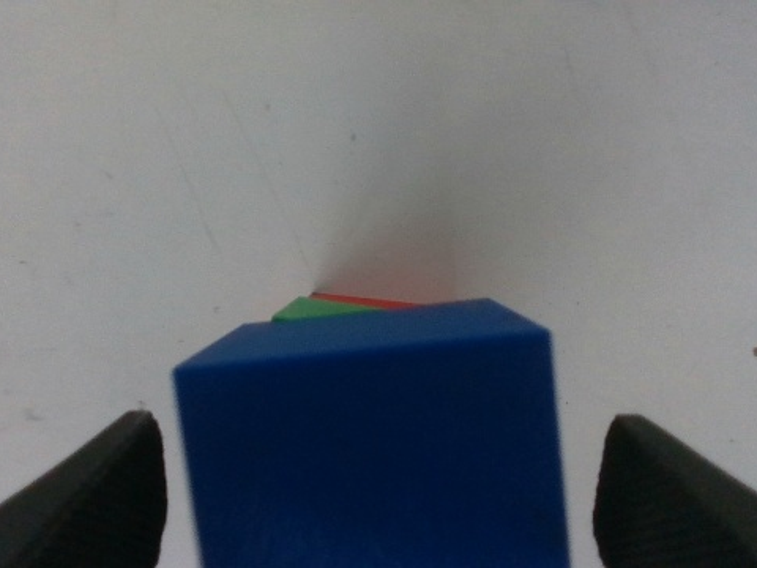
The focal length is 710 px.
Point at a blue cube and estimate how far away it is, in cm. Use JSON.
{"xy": [371, 423], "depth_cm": 11.5}
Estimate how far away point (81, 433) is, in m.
0.244
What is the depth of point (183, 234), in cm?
24.3
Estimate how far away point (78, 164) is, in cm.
24.2
